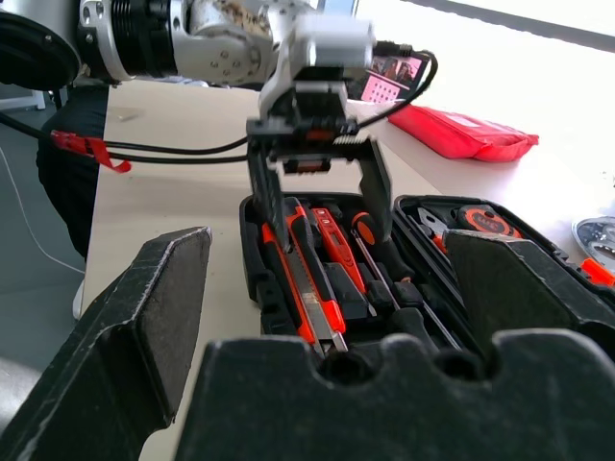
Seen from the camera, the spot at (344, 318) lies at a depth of 0.231 m.
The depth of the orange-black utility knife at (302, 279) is 0.239 m.
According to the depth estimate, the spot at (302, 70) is 0.212 m from the camera.
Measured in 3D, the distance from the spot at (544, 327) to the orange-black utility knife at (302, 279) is 0.182 m.
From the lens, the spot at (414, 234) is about 0.313 m away.
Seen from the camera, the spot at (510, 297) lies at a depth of 0.073 m.
